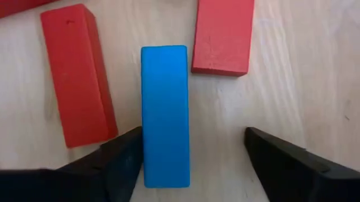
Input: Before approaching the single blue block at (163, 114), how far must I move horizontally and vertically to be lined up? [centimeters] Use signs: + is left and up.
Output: (1.8, 2.3)
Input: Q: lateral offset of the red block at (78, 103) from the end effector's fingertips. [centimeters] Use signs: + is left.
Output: 6.0
